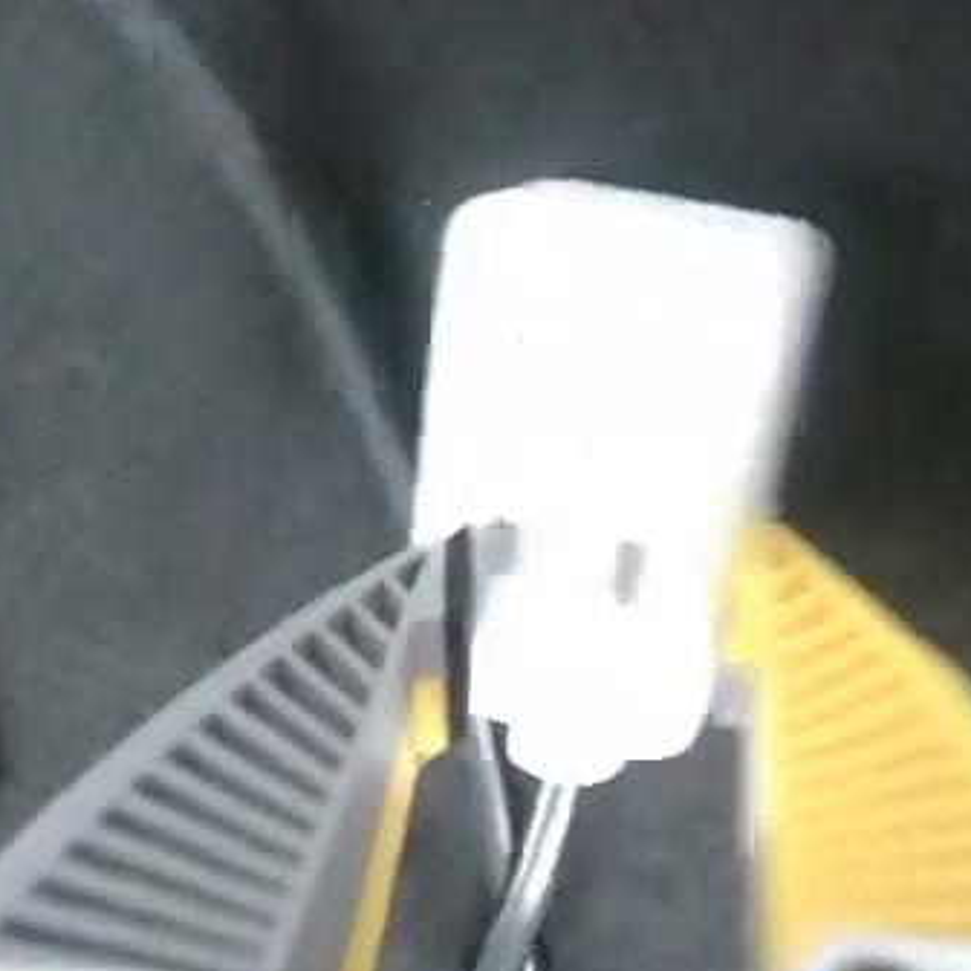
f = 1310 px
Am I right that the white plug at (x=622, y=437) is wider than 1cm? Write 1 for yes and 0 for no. 1
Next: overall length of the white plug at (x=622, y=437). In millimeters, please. Around 54mm.
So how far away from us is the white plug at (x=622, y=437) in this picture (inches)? Around 4.5in.
